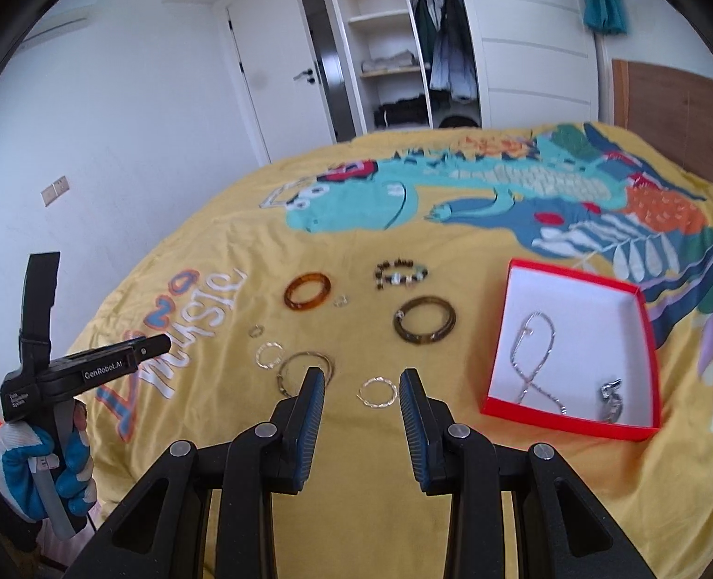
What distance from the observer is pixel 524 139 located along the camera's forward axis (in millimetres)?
854

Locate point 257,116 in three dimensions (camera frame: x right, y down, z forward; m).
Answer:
(-0.852, -1.498, 2.045)

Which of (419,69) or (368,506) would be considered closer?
(368,506)

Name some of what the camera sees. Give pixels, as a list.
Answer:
- small silver ring (377, 391)
- dark brown bangle (424, 326)
- large thin hoop (305, 368)
- wooden headboard (672, 106)
- red box (497, 358)
- wardrobe (402, 55)

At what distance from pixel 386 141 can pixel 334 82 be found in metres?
1.036

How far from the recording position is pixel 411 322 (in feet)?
1.173

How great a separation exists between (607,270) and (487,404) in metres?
0.320

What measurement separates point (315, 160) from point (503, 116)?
41.10 inches

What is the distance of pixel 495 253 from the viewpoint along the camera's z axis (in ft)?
1.343

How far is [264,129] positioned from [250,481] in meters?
2.625

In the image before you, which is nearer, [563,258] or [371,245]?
[563,258]

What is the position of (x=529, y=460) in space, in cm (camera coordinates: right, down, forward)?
(5.1, 5.0, 6.3)

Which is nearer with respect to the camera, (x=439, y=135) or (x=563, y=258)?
(x=563, y=258)

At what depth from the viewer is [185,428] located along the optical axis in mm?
281

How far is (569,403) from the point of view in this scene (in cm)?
22.0

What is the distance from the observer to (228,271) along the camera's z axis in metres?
0.540

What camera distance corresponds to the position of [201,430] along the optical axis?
27.8cm

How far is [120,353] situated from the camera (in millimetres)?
147
